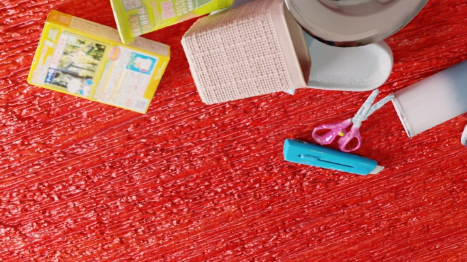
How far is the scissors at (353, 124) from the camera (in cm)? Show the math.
Edges: (317, 143), (393, 94)
Physical size parallel to the image plane: about 12.0 cm
Apparent size = sqrt((393 - 317)^2 + (143 - 94)^2) = 90 px
Focal length: about 630 px
Depth = focal length * physical size / apparent size = 630 * 12.0 / 90 = 84.0 cm
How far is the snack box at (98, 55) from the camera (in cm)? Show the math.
Edges: (38, 44), (159, 82)
Physical size parallel to the image plane: about 14.7 cm
Apparent size = sqrt((159 - 38)^2 + (82 - 44)^2) = 127 px
Depth = focal length * physical size / apparent size = 630 * 14.7 / 127 = 72.9 cm
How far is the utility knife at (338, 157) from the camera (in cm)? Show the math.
Edges: (283, 148), (383, 168)
Physical size parallel to the image plane: about 14.3 cm
Apparent size = sqrt((383 - 283)^2 + (168 - 148)^2) = 102 px
Depth = focal length * physical size / apparent size = 630 * 14.3 / 102 = 88.3 cm
